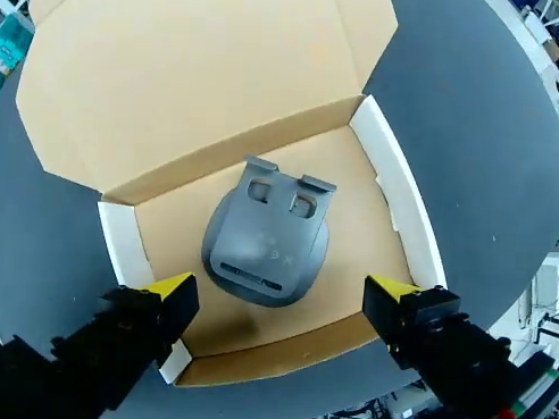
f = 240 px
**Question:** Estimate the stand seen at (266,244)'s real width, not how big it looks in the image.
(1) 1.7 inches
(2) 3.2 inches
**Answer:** 2

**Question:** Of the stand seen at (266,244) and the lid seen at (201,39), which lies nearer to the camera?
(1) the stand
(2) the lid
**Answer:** 2

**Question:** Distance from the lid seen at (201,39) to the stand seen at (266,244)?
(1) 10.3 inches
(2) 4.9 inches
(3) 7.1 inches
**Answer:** 2

